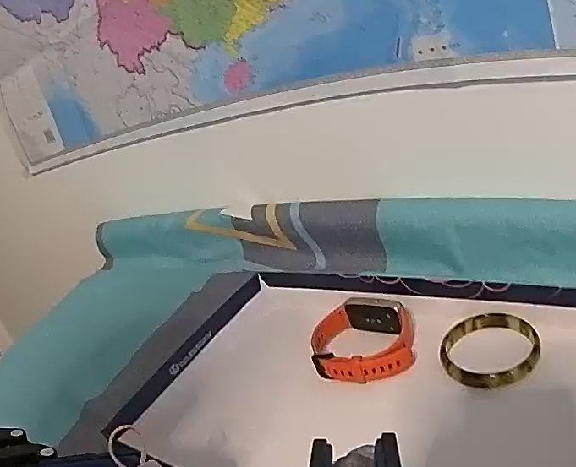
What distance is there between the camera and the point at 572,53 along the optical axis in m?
0.298

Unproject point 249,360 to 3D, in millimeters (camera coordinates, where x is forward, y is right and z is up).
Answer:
(369, -28, -91)

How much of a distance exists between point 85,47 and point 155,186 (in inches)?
7.73

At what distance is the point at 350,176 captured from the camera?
1.490ft

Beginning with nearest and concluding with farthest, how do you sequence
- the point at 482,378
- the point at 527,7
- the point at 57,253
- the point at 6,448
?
the point at 6,448, the point at 482,378, the point at 527,7, the point at 57,253

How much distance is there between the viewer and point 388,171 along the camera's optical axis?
43.0 cm

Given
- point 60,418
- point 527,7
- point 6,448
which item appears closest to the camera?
point 6,448

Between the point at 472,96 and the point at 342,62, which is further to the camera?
the point at 342,62

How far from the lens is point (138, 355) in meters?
0.430

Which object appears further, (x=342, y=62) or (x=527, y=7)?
(x=342, y=62)

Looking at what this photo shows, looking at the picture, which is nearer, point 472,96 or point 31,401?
point 472,96

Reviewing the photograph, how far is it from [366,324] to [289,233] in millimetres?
172

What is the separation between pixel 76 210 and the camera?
76.3 cm

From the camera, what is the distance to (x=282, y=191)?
507 millimetres

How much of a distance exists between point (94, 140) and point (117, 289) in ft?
0.670

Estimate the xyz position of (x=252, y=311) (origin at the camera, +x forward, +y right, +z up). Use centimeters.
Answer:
(41.4, -2.9, -6.2)

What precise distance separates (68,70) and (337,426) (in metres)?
0.556

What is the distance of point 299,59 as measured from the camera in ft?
1.391

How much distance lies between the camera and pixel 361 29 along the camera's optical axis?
38.0 cm

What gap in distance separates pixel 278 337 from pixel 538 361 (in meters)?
0.191

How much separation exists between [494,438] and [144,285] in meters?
0.437

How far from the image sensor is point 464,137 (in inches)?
14.78

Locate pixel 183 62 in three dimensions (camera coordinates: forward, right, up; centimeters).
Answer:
(49.6, -10.7, 17.4)
